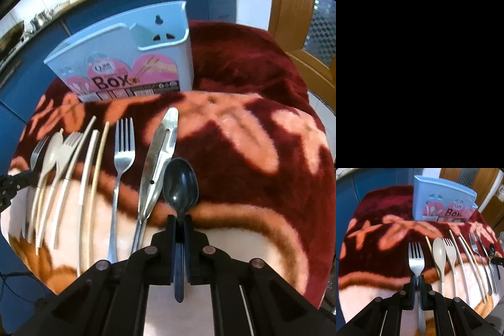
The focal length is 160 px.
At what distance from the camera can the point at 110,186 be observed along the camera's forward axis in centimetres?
15.3

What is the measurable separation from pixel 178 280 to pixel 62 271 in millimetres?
147

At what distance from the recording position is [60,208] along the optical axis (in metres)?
0.16

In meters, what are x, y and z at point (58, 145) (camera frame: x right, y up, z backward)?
(-0.150, 0.034, -0.179)

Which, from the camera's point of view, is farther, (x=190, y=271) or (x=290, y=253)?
(x=290, y=253)

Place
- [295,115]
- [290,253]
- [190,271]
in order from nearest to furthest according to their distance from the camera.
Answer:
[190,271] → [290,253] → [295,115]

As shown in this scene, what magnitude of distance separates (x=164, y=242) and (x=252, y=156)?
0.11 metres

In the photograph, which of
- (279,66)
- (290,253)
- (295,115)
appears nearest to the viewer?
(290,253)

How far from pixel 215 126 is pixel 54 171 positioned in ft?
0.70

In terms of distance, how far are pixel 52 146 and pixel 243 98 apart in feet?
0.84

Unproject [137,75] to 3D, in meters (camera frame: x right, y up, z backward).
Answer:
(-0.038, 0.110, -0.164)

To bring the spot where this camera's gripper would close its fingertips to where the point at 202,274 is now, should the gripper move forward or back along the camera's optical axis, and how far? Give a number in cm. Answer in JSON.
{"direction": "back", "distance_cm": 6.8}

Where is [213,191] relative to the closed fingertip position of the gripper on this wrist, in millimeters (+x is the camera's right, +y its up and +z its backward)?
(30, 25, -5)

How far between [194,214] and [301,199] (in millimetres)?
106

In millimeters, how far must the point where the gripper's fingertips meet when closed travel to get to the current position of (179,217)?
20

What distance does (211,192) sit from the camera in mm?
131

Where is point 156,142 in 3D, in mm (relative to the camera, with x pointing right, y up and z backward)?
(-11, 25, -153)

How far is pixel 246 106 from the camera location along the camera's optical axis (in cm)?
15.1

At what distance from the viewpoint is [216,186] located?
0.13 metres

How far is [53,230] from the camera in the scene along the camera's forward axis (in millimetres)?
148

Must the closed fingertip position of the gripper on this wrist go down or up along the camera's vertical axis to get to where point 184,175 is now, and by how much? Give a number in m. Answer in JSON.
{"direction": "up", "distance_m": 0.040}

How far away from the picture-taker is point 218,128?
0.15 metres

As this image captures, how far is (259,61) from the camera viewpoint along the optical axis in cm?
17.6

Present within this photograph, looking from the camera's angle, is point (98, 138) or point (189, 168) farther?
point (98, 138)

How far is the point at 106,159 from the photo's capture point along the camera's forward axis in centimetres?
16.6

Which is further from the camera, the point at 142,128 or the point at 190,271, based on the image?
the point at 142,128

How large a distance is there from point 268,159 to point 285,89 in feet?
0.42
